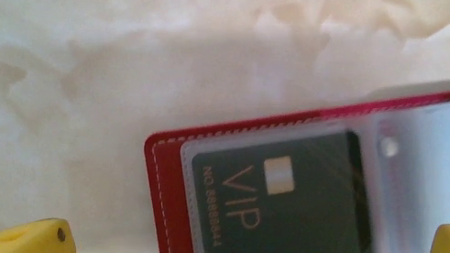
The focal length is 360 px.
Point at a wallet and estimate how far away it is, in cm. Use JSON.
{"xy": [301, 217], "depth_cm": 11.6}
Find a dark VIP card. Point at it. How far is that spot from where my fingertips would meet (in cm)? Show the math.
Where the fingertips would meet: at (252, 240), depth: about 9.4 cm
Dark VIP card: at (283, 206), depth: about 11.6 cm
Ahead = object depth - fingertip depth = 11.6 - 9.4 = 2.2 cm
Right of the fingertips: about 1.0 cm
Down from the fingertips: about -0.3 cm
Total distance = sqrt(ahead^2 + right^2 + down^2) = sqrt(2.2^2 + 1.0^2 + (-0.3)^2) = 2.4 cm
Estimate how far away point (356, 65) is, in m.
0.12
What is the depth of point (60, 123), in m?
0.12
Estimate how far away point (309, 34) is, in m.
0.12
